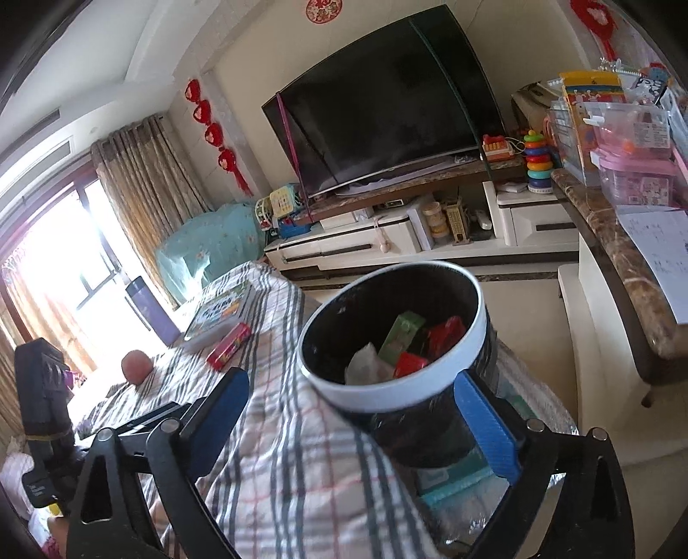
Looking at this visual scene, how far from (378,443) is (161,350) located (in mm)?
646

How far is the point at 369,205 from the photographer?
1.24 metres

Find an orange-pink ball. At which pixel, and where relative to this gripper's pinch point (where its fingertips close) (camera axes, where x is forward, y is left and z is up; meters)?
(136,365), offset (0.338, 0.514, -0.136)

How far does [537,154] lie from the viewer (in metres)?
0.70

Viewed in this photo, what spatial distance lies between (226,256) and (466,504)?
190.2 cm

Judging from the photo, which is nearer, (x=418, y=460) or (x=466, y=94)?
(x=418, y=460)

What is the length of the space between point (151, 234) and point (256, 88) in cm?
161.1

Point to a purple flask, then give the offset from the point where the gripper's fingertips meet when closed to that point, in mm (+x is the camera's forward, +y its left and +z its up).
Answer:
(152, 314), offset (414, 507, -14)

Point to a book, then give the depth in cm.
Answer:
[219,314], 50.7 cm

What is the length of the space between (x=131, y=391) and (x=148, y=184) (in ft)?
7.85

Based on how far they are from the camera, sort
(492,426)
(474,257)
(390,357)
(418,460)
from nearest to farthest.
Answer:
(492,426), (418,460), (390,357), (474,257)

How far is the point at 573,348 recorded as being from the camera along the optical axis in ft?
1.66

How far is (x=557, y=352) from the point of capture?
0.59m

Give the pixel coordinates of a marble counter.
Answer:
[619, 258]

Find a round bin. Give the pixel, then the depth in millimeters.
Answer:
[387,393], 190 millimeters

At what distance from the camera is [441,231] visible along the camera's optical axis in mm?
1170

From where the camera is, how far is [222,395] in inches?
3.42

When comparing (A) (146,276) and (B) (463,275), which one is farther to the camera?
(A) (146,276)

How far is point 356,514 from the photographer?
139mm

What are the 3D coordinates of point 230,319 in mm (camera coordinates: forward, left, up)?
(465, 225, -48)

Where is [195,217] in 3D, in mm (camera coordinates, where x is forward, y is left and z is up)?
(2290, 1573, 781)

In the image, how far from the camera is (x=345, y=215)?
1.39m

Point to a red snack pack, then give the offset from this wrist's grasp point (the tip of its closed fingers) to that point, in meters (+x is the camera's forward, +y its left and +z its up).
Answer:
(228,346), offset (0.250, 0.191, -0.045)
